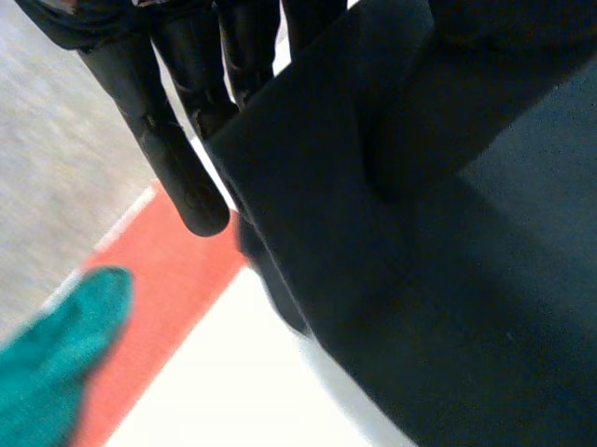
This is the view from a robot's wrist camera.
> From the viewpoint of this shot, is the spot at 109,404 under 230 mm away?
No.
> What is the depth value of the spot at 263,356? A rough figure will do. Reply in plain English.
The z-distance from the camera to the spot at 263,356 is 245 mm.
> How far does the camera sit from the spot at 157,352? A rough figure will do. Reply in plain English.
Relative to the camera, the spot at 157,352 sits at a depth of 307 mm.
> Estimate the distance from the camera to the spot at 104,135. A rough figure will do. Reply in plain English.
The camera sees the spot at 104,135 at a depth of 614 mm.
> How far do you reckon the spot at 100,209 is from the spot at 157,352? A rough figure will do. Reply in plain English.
From the spot at 100,209 to the spot at 157,352 it is 421 mm.
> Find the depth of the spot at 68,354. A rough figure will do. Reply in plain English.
Relative to the camera, the spot at 68,354 sits at a depth of 359 mm.
